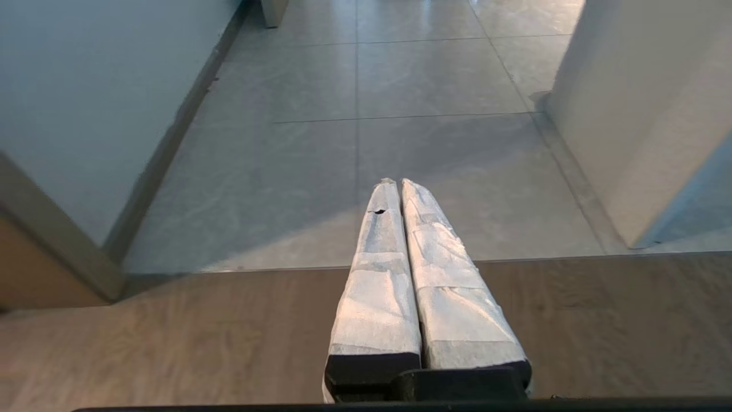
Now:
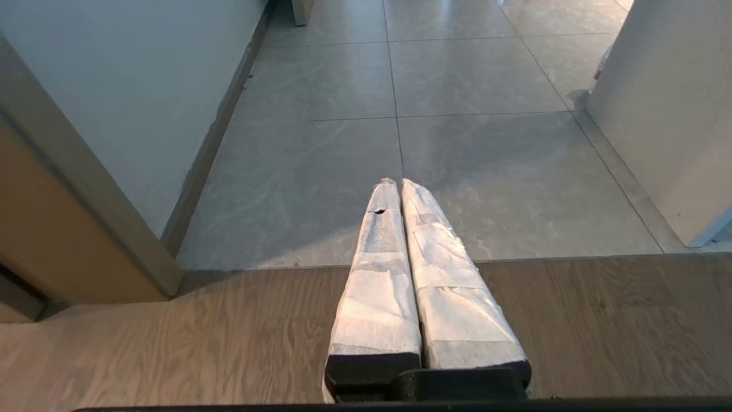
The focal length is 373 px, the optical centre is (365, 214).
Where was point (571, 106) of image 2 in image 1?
[531, 108]
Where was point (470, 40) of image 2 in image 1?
[439, 42]
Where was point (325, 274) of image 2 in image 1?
[268, 277]
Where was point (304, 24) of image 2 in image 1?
[275, 26]
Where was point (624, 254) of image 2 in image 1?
[568, 256]
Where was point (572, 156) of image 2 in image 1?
[527, 158]
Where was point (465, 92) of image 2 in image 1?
[428, 94]
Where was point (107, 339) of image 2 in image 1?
[44, 345]
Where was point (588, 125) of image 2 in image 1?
[546, 127]
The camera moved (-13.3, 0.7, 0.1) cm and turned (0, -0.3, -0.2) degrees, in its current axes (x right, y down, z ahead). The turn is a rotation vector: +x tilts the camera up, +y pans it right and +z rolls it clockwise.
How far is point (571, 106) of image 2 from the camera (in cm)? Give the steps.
In image 1: (531, 108)
Lens distortion: small
Corrected for the turn = (531, 108) rotated by (0, 0.3, 0.2) degrees = (534, 108)
Parallax in x = 534 − 571 = -37 px
Pixels from centre = 534 − 365 = 169 px
Depth = (focal length × move right − pixels from centre × move ahead) ÷ parallax = (373 × (-13.3) − 169 × 0.1) ÷ (-37) = (-4960.9 − 16.9) ÷ (-37) = -4977.8 ÷ (-37) = 134.5 cm
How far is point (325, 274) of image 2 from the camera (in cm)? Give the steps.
In image 1: (268, 277)
Lens distortion: small
Corrected for the turn = (268, 277) rotated by (0, 0.3, 0.2) degrees = (270, 277)
Parallax in x = 270 − 325 = -55 px
Pixels from centre = 270 − 365 = -95 px
Depth = (focal length × move right − pixels from centre × move ahead) ÷ parallax = (373 × (-13.3) − (-95) × 0.1) ÷ (-55) = (-4960.9 − (-9.5)) ÷ (-55) = -4951.4 ÷ (-55) = 90.0 cm
